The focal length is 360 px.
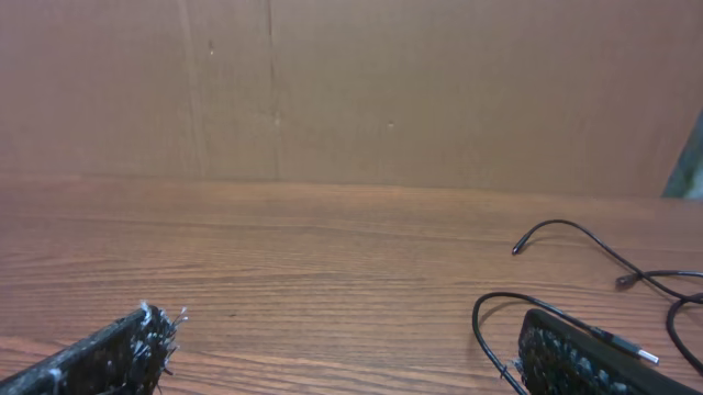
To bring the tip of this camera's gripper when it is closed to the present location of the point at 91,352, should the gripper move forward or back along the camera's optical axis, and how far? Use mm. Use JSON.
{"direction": "back", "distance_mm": 28}

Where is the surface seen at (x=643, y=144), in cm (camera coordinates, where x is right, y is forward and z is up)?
(48.1, 57.5, 8.4)

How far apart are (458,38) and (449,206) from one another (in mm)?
256

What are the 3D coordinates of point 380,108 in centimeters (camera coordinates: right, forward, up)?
(5.3, 58.6, 14.4)

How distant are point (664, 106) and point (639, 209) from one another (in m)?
0.162

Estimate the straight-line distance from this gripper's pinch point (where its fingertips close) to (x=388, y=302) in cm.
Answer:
28.6

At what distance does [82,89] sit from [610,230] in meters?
0.870

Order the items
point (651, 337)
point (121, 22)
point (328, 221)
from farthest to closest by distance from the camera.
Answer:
point (121, 22)
point (328, 221)
point (651, 337)

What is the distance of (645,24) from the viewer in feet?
1.655

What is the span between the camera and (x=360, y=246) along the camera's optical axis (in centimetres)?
46.2

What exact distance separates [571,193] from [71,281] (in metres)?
0.738

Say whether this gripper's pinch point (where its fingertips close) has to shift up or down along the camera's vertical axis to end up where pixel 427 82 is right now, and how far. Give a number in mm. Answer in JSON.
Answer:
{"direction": "up", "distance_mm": 214}

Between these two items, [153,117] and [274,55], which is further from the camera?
[153,117]

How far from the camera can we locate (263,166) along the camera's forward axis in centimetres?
64.3

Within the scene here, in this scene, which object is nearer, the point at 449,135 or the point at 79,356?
the point at 79,356

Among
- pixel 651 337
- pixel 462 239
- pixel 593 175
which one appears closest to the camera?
pixel 651 337

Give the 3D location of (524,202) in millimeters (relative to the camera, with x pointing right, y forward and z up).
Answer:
(289, 583, -11)

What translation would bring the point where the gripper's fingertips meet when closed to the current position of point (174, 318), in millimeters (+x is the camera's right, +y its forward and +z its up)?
(-168, 248, -84)

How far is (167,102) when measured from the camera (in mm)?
608

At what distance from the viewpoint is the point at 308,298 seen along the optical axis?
0.372 m

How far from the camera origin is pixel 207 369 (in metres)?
0.292

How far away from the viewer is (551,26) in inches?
20.29

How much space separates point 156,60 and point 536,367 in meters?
0.665

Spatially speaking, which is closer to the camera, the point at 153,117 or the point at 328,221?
the point at 328,221

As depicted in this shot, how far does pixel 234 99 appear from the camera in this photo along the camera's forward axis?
1.958 feet

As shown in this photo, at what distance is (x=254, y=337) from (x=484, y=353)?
8.12 inches

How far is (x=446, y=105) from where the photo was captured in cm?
57.6
